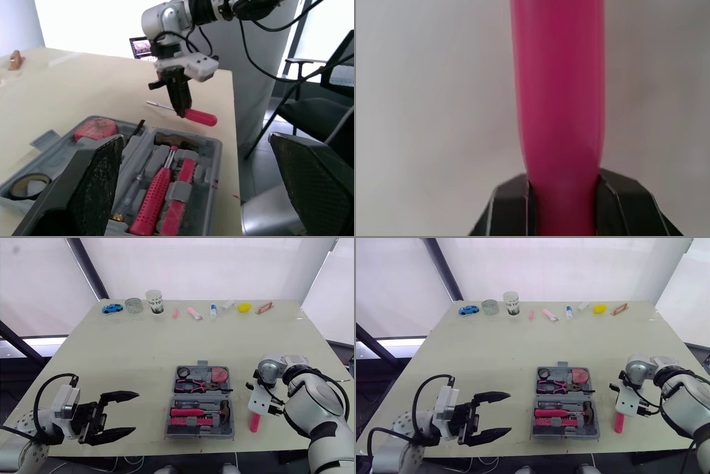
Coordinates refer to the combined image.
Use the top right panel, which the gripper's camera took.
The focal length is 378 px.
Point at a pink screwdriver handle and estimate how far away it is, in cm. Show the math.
Pixel: (555, 75)
Opposite edges: (517, 96), (604, 94)
Size in pixels = √((604 - 517)² + (96 - 94)²) = 87 px
Physical size ≈ 1.9 cm
Distance = focal length · physical size / size in pixels = 378 · 1.9 / 87 = 8.3 cm
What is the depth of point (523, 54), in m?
0.08
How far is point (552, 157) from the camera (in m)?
0.09
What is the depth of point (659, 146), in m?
0.10
